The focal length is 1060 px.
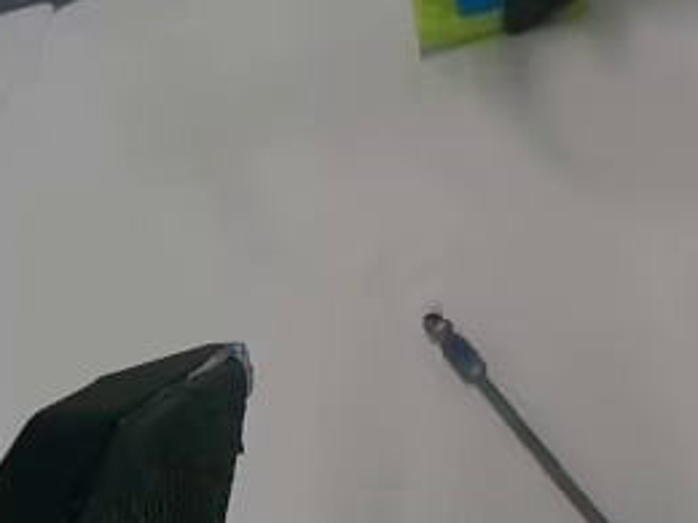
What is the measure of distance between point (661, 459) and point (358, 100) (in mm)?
181

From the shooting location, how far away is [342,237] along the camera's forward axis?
31.4cm

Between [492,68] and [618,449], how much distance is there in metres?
0.158

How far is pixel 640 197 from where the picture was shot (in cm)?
28.1

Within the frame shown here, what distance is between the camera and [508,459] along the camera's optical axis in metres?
0.239

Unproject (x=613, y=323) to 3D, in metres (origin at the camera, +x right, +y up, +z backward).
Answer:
(0.065, -0.015, -0.254)

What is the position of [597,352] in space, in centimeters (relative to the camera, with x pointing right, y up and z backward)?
(5.9, -2.2, -24.9)

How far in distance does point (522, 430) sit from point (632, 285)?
0.159 feet

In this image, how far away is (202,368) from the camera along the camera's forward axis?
0.093 metres

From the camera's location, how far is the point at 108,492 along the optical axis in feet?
0.240

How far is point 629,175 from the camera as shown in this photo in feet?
0.946

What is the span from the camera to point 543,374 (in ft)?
0.825

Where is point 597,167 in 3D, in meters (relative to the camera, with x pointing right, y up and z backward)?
(0.070, 0.027, -0.296)

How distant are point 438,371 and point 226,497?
6.64 inches

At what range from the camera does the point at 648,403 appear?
23.4 centimetres

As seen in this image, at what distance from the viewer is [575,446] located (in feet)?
0.770
